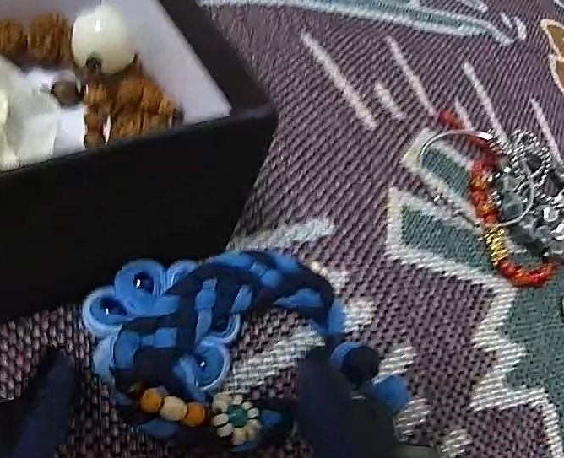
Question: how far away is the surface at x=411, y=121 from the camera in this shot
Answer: 0.217 m.

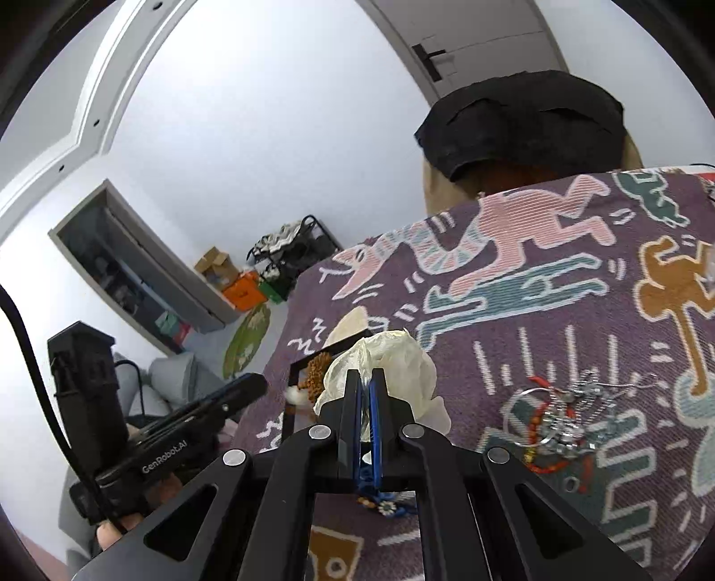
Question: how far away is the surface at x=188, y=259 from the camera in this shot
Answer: 2.257 m.

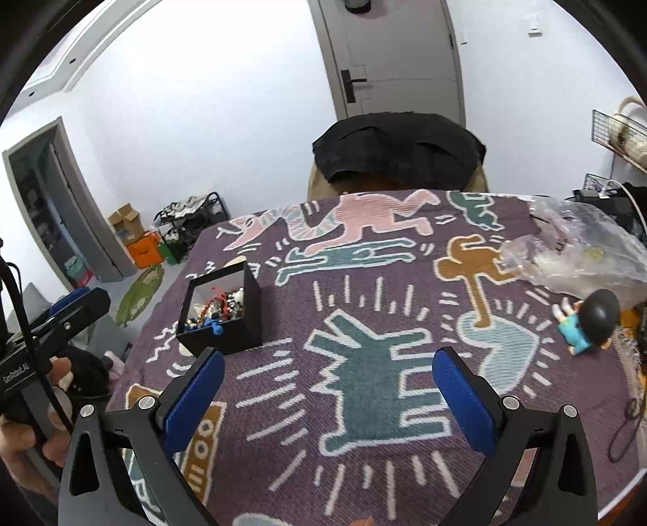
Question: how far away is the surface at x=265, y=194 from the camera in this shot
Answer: 1.793 m.

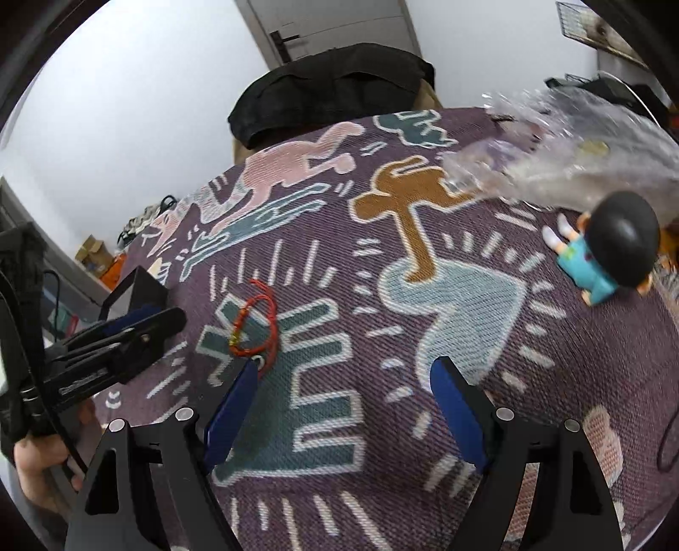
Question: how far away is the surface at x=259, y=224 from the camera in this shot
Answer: 0.309 m.

